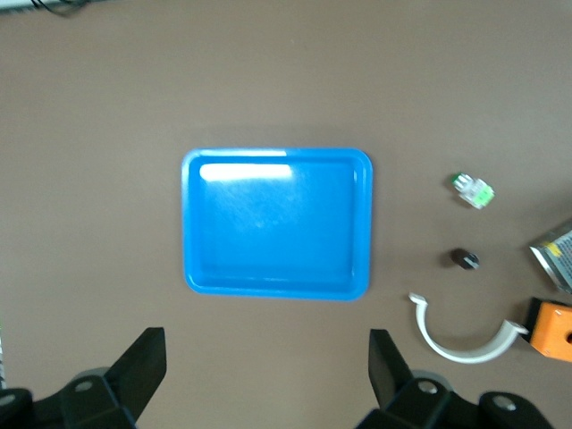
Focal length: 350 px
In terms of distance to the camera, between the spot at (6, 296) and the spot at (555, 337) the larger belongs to the spot at (6, 296).
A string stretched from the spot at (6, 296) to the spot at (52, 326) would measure 0.114 meters.
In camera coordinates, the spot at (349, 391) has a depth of 0.649 meters.
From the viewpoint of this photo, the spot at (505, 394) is 0.099 meters away.
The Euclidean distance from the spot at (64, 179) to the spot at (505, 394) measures 0.765 meters.
